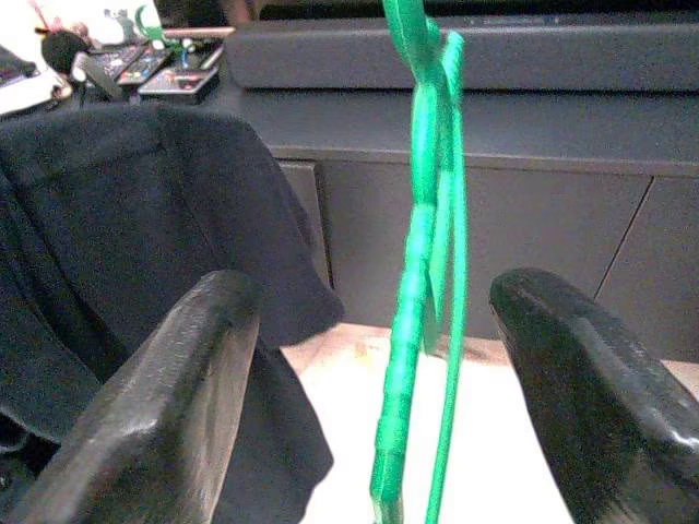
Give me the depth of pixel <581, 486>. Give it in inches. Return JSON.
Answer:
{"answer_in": 2.7}
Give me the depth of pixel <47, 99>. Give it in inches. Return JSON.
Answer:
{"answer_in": 28.1}
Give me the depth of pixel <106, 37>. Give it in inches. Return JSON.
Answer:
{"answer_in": 35.3}
